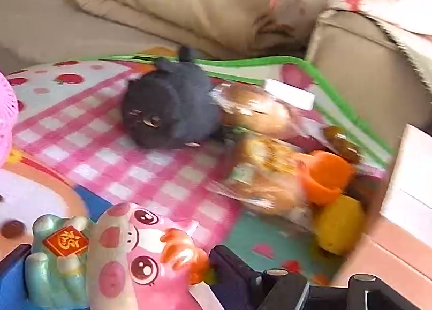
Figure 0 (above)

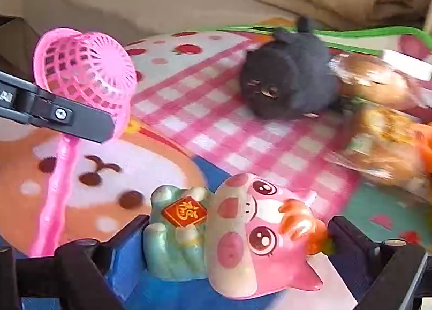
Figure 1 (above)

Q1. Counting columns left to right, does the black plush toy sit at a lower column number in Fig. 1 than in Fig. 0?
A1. no

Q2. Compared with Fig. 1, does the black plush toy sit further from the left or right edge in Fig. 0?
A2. right

